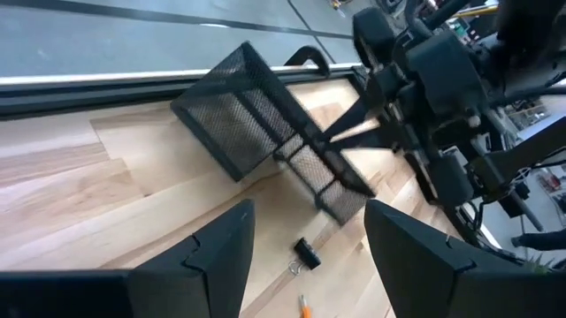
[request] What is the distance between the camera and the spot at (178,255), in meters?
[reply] That's 0.063 m.
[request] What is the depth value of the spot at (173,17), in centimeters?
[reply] 176.8 cm.
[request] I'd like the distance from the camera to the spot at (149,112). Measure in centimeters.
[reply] Roughly 30.1 cm from the viewpoint.
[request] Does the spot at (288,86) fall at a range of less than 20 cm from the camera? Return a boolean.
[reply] False
